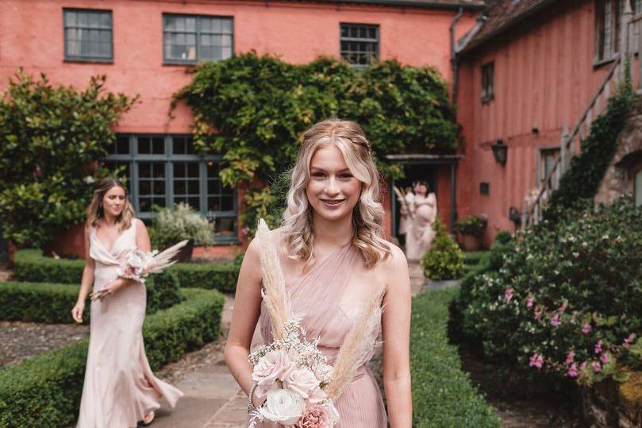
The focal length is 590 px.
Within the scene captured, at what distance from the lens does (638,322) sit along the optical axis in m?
4.97

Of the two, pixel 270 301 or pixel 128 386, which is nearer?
pixel 270 301

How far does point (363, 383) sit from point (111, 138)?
1382cm

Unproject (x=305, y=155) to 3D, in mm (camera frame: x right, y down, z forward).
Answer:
(-62, -230, 2297)

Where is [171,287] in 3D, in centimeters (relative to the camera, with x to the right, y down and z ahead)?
(-207, 101, 812)

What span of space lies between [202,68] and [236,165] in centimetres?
267

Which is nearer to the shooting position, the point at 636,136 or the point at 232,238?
the point at 636,136

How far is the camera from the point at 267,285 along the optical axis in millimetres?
2117

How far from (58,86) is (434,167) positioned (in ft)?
34.2

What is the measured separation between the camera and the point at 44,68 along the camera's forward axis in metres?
14.8

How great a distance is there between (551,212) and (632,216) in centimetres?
461

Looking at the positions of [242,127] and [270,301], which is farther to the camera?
[242,127]

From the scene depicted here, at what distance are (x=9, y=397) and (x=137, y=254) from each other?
154 cm

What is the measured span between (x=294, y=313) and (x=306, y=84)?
45.7ft

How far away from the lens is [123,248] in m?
5.40

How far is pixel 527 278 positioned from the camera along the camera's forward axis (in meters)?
5.82

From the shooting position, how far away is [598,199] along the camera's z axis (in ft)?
33.0

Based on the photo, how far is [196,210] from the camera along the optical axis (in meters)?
16.1

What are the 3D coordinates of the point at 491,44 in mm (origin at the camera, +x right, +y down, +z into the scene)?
(4570, -4528, 15711)

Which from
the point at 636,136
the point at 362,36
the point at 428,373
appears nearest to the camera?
the point at 428,373

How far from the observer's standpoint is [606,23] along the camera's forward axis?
11016 millimetres

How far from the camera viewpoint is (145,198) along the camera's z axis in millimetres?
15836

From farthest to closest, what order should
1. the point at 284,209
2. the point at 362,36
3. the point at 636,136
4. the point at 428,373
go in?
the point at 362,36, the point at 636,136, the point at 428,373, the point at 284,209
